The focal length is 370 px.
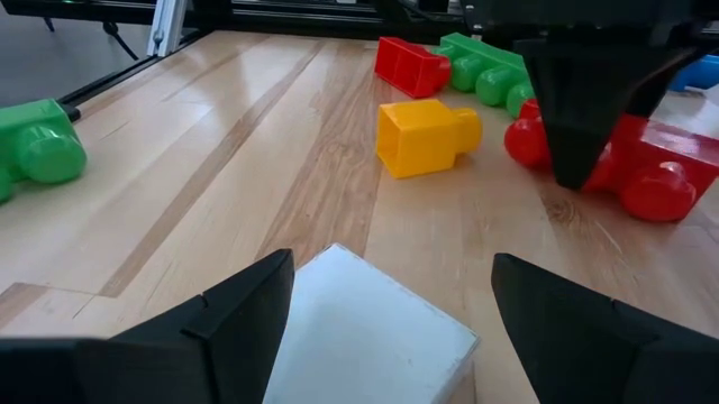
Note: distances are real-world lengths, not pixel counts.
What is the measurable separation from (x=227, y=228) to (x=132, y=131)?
12.6cm

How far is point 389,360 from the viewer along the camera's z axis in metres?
0.102

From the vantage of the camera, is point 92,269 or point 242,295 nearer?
point 242,295

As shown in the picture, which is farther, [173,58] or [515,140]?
[173,58]

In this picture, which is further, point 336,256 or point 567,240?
point 567,240

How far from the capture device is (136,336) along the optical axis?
58 millimetres

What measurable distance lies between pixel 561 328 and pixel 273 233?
12.4 centimetres

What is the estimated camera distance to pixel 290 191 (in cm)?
19.4

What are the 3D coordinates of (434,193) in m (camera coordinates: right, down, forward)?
(0.039, -0.005, 0.196)

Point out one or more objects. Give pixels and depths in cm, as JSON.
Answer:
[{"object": "flat white card", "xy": [360, 326], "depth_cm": 11.1}]

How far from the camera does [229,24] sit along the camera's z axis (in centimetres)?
43.5

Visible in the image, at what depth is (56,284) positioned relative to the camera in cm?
14.3

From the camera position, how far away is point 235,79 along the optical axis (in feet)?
1.039

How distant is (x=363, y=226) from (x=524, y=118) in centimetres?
11.2

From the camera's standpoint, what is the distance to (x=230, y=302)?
72 mm

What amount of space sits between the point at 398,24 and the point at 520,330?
1.285ft

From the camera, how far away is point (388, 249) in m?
0.163

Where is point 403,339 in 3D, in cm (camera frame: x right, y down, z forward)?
(1.3, 4.0, 10.8)
